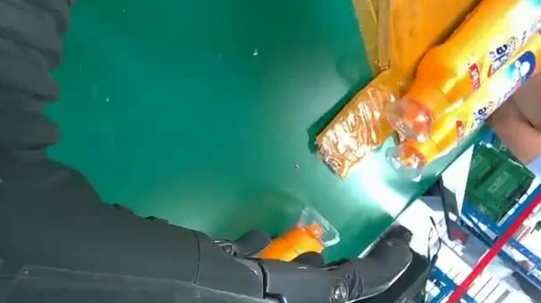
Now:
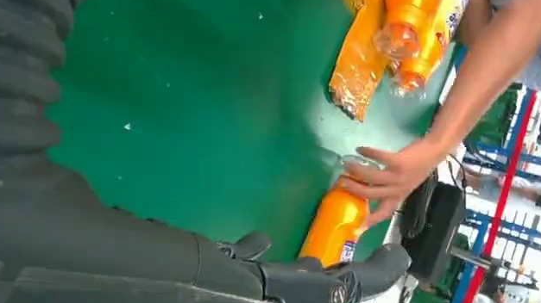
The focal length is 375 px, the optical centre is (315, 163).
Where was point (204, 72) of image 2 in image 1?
[161, 95]
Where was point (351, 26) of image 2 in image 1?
[368, 84]
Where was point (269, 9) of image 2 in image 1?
[270, 47]
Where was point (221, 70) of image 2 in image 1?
[184, 96]
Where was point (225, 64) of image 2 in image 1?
[191, 92]
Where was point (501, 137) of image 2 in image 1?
[500, 213]
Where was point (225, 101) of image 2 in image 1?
[179, 128]
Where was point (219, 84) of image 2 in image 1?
[177, 111]
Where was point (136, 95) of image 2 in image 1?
[59, 102]
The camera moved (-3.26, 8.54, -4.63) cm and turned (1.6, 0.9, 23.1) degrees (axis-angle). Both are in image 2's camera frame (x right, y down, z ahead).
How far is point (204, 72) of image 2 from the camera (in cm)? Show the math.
Match in image 1: (161, 95)
Lens distortion: small
Without the rotation = (161, 95) rotated by (-1.6, -0.9, -23.1) degrees = (142, 172)
Parallax in y = 172 − 72 = 100 px
Pixels from centre = 172 − 163 = 9 px
Depth = (focal length × move down − pixels from centre × move ahead) / parallax = (375 × 8.54 − 9 × (-4.63)) / 100 = (3202.5 − (-41.67)) / 100 = 3244.17 / 100 = 32.4 cm
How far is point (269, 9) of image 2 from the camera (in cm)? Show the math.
Match in image 1: (270, 47)
Lens distortion: small
Without the rotation = (270, 47) rotated by (-1.6, -0.9, -23.1) degrees = (225, 86)
Parallax in y = 86 − 9 = 77 px
Pixels from centre = 86 − 163 = -77 px
Depth = (focal length × move down − pixels from centre × move ahead) / parallax = (375 × 8.54 − (-77) × (-4.63)) / 77 = (3202.5 − 356.51) / 77 = 2845.99 / 77 = 37.0 cm
